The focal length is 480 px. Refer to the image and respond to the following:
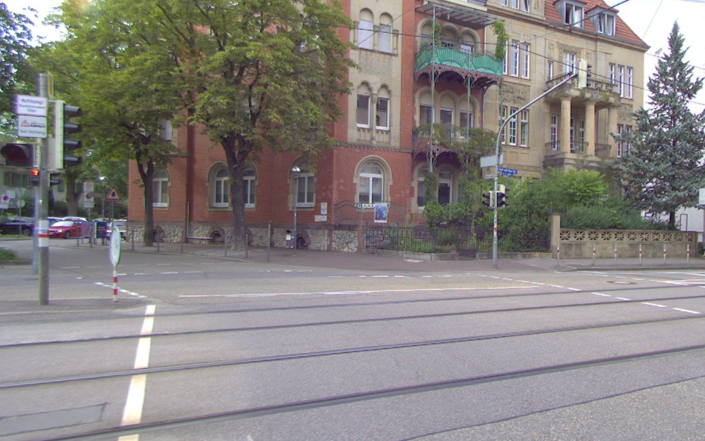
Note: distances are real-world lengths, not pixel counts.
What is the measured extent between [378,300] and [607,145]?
26405mm

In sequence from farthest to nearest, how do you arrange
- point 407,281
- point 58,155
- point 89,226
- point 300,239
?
1. point 89,226
2. point 300,239
3. point 407,281
4. point 58,155

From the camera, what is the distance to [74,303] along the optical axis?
8.19 meters

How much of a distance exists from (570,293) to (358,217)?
14.0 meters

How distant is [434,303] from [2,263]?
14.3 meters

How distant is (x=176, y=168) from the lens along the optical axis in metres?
30.4

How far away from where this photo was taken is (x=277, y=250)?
21.4m

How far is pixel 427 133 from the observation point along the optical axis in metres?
24.0

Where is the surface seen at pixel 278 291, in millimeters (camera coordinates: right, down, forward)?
(-1449, 1352, 9802)

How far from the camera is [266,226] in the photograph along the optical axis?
89.1 feet

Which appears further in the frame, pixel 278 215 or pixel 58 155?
pixel 278 215

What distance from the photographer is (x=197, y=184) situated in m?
30.0

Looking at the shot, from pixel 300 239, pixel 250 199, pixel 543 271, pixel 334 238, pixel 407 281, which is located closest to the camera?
pixel 407 281

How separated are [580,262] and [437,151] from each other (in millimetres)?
10530

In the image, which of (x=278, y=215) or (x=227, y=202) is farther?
(x=227, y=202)

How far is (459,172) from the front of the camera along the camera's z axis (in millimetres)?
24797

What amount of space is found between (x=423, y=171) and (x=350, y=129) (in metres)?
4.24

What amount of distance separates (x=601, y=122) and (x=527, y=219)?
1405cm

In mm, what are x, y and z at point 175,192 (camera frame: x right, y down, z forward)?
(-10659, -1652, 30415)

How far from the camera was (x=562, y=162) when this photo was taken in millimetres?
27524

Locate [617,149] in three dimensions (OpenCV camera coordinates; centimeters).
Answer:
(1836, -474, 3203)

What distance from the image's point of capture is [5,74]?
18.5 meters

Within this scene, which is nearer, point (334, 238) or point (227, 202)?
point (334, 238)
